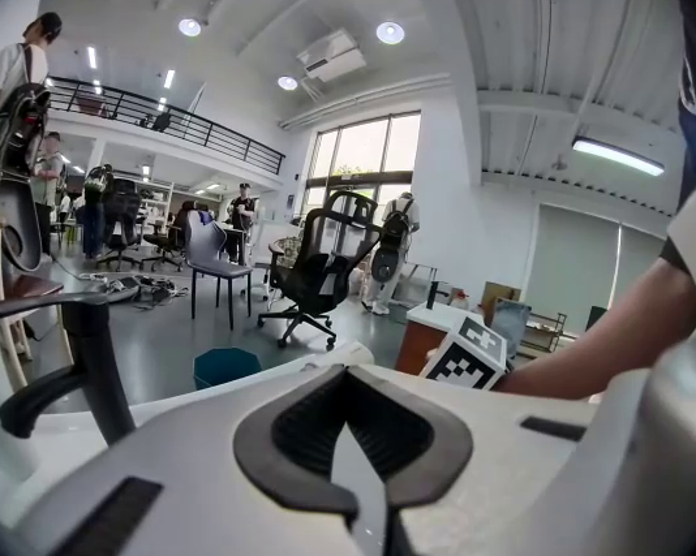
- Which sits in front relative to the camera, point (488, 194) or point (326, 194)?
(A) point (326, 194)
(B) point (488, 194)
- (B)
- How far back from the lens is point (245, 155)?
(A) 8.7 meters
(B) 4.7 meters
(C) 29.7 meters
(D) 16.0 meters
- (B)
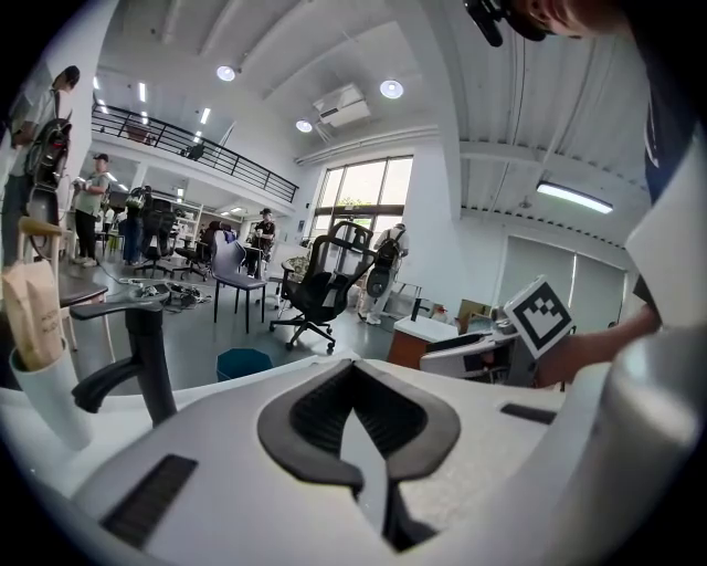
- Which sits in front relative to the camera, point (285, 357) or point (399, 255)?
(A) point (399, 255)
(B) point (285, 357)
- (B)
- How far back from the lens is point (351, 201)?
(A) 5.2 meters
(B) 8.4 meters
(C) 13.4 meters
(D) 21.5 meters
- (A)
